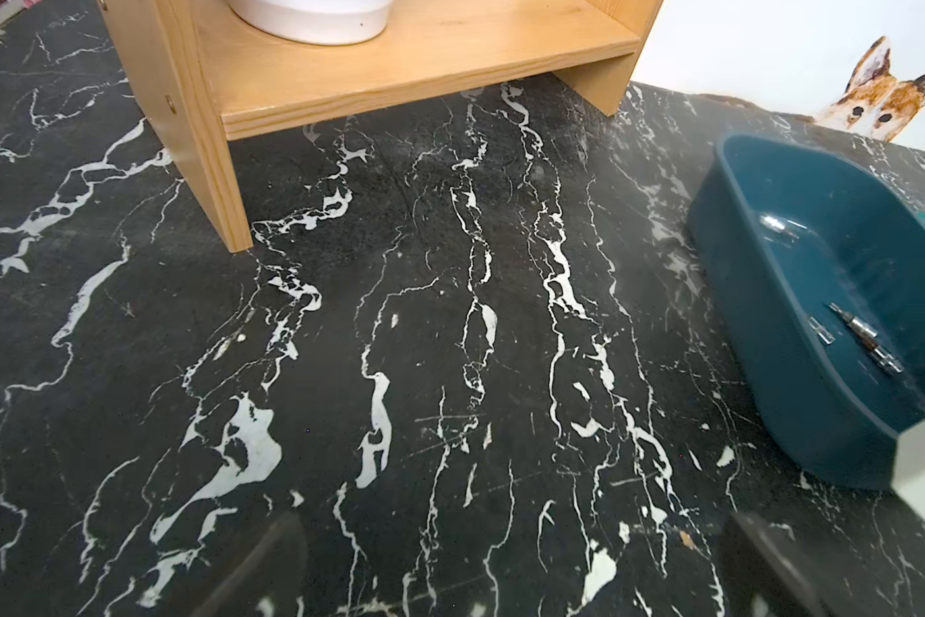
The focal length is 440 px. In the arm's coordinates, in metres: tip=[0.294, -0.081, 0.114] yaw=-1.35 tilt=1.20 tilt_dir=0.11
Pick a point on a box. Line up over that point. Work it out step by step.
Box: at (767, 310)
Where the gripper would land: (446, 609)
Gap right in the image ≈ 0.166 m
Gap up in the image ≈ 0.131 m
Image right, in the arm's axes = (cos(yaw), sin(yaw)) = (cos(-1.35), sin(-1.35)) = (0.219, -0.976)
Image up, in the arm's axes = (-sin(yaw), cos(yaw)) = (0.976, 0.219)
Move = gap right × image right + gap up × image up = 0.166 × (0.219, -0.976) + 0.131 × (0.976, 0.219) = (0.164, -0.133) m
Goal = tip + move = (0.294, -0.081) + (0.164, -0.133) = (0.458, -0.214) m
Distance to move = √(0.164² + (-0.133)²) = 0.211 m
Lined up already (within 0.02 m)? 0.211 ≥ 0.02, so no
